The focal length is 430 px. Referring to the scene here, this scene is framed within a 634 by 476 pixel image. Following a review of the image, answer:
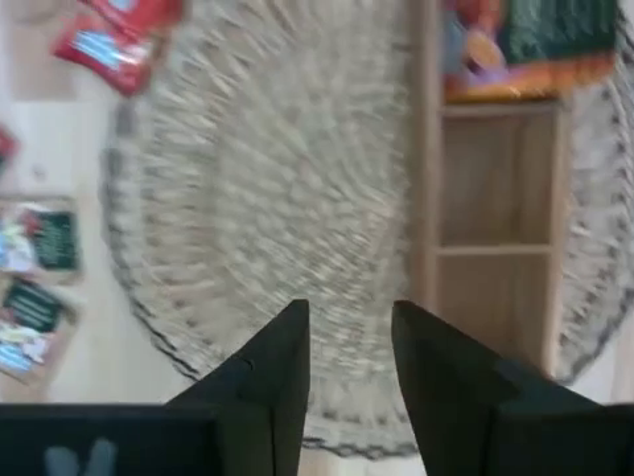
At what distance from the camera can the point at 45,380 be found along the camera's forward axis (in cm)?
32.3

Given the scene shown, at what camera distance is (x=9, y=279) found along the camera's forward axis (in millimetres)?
306

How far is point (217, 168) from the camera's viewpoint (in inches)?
11.48

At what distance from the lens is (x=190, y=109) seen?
285mm

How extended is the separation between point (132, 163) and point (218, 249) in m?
0.08

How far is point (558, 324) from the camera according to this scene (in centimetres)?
25.2

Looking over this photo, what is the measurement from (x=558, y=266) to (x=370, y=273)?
0.12m

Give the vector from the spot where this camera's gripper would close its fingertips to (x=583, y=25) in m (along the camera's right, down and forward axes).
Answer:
(0.115, -0.118, 0.091)

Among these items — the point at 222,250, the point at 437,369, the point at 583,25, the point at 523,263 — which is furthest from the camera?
the point at 222,250

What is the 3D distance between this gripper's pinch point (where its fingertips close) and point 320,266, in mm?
191

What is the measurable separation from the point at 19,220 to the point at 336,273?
227 millimetres

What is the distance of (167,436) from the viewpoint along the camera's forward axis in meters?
0.04

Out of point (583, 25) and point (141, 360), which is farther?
point (141, 360)

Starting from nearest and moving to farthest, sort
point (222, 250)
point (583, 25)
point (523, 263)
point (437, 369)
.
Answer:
point (437, 369) → point (583, 25) → point (523, 263) → point (222, 250)

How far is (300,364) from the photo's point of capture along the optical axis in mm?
81

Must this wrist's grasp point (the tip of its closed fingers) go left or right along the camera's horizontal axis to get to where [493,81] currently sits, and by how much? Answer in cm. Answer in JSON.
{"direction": "right", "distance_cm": 8.6}

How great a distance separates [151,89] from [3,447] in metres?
0.28

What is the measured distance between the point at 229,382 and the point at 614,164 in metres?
0.31

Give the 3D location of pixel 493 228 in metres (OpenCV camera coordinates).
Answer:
(0.117, -0.006, 0.284)

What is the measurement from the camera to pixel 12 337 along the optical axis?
1.029ft

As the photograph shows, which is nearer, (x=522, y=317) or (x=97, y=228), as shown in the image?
(x=522, y=317)

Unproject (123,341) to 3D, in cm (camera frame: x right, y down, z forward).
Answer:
(-14.5, 7.8, 31.7)

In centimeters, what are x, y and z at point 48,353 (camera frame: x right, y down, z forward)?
(-20.3, 8.7, 31.7)

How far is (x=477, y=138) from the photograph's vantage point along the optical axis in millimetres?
275

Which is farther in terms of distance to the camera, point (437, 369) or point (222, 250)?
point (222, 250)

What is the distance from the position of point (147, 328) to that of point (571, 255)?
30.5cm

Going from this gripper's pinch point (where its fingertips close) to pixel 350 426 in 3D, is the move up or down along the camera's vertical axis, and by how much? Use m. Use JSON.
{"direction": "down", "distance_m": 0.122}
